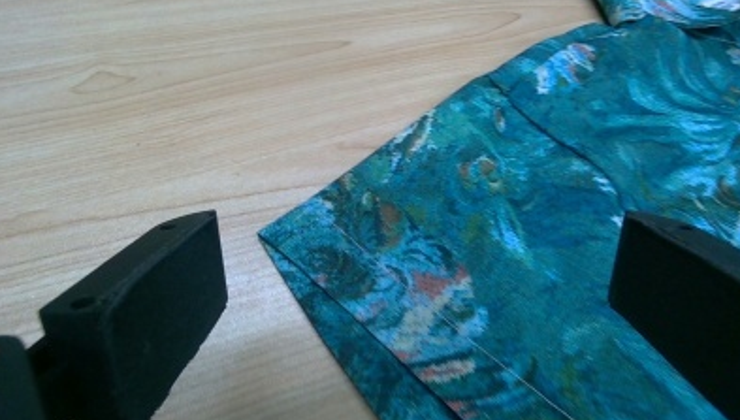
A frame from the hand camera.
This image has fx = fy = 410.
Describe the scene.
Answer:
A piece of teal fabric with a swirling, painterly pattern lies on a light wood-grain surface. It has visible seams and a stitched edge, and it extends out of view on the right. Two dark gripper fingers show at the left and right of the view.
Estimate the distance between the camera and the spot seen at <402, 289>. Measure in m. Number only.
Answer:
0.129
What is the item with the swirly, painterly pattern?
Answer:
A piece of fabric, possibly a garment
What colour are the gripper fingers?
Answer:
The gripper fingers are black.
